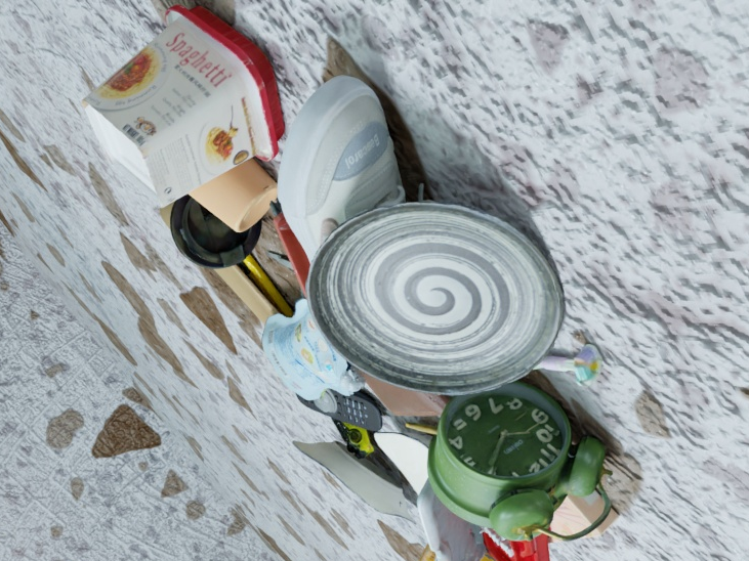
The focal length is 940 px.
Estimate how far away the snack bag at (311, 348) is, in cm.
99.2
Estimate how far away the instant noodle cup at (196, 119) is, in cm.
75.2
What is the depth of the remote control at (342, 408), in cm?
112.5
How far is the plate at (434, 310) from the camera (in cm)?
65.6
